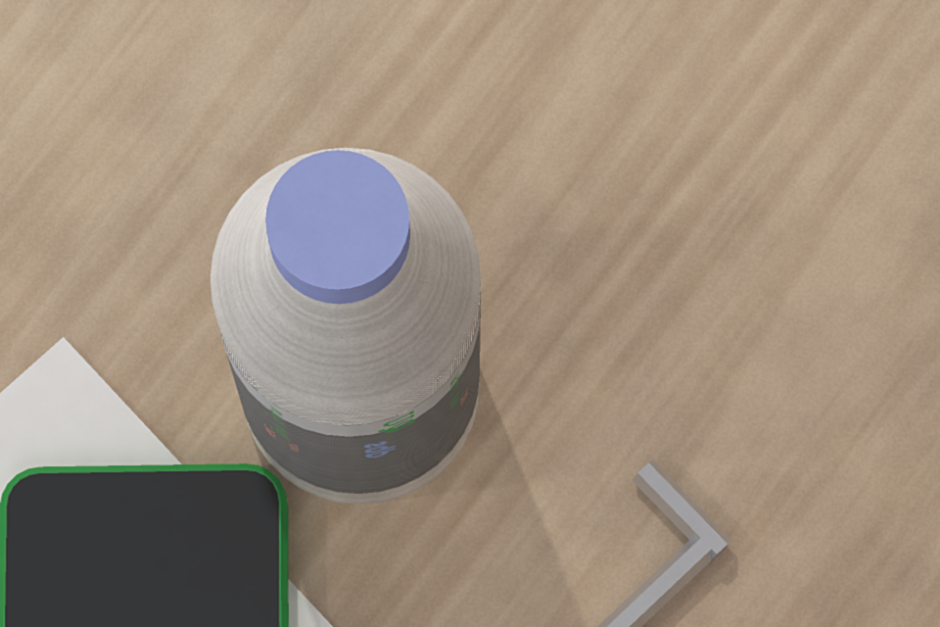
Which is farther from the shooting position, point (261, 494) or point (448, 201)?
point (261, 494)

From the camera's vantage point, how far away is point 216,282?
2.612ft

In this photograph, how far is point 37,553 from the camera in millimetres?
893

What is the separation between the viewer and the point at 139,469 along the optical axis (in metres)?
0.898

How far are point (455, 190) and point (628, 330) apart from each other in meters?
0.057

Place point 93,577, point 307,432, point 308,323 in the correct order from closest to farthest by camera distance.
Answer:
point 308,323 < point 307,432 < point 93,577

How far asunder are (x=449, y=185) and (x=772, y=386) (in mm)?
97

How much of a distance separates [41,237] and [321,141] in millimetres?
76

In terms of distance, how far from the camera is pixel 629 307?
0.917 metres

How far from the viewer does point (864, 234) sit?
921 millimetres

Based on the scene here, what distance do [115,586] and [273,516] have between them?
0.043 metres

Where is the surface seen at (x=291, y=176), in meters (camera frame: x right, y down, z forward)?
(-0.037, -0.029, 0.752)

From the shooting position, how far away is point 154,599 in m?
0.890

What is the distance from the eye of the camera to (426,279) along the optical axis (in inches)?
30.61

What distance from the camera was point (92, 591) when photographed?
890 millimetres

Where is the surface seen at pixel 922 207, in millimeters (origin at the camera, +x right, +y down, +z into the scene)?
(116, -27, 923)

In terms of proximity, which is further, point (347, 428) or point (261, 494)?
point (261, 494)

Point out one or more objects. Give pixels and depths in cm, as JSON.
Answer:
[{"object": "bottle", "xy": [352, 322], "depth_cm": 77.0}]
